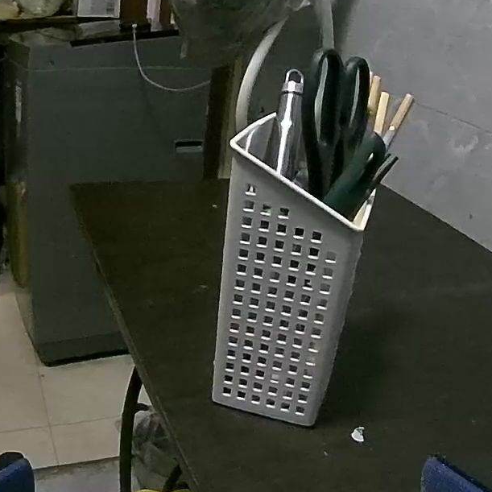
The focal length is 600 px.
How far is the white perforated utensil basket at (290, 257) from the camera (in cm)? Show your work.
Actual span ≈ 8.4 cm
Edge pixels: (223, 254), (352, 286)
Span in the image = √((352 − 223)² + (286 − 254)²) = 133 px
Distance from the camera = focal length × actual span ÷ span in the image = 600 × 8.4 ÷ 133 = 37.9 cm
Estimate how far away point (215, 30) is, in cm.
92.3
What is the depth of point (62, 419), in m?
1.444
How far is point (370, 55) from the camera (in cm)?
94.6
